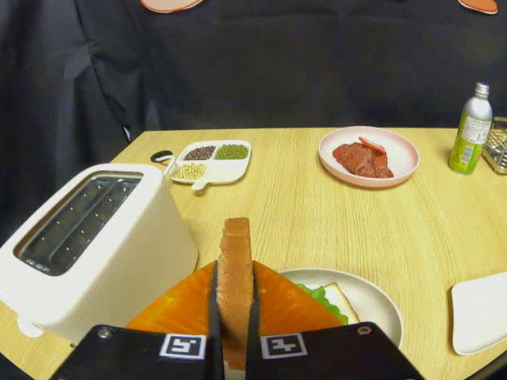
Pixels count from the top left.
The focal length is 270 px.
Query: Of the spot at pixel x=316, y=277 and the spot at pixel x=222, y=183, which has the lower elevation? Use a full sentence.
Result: Of the spot at pixel x=316, y=277 and the spot at pixel x=222, y=183, the spot at pixel x=222, y=183 is lower.
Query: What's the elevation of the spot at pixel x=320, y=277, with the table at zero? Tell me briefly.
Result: The spot at pixel x=320, y=277 is 31 millimeters above the table.
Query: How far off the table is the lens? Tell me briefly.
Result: The camera is 306 millimeters above the table.
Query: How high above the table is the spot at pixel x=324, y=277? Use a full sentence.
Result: Relative to the table, the height of the spot at pixel x=324, y=277 is 31 millimeters.
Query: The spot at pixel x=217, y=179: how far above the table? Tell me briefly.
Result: The spot at pixel x=217, y=179 is 16 millimeters above the table.
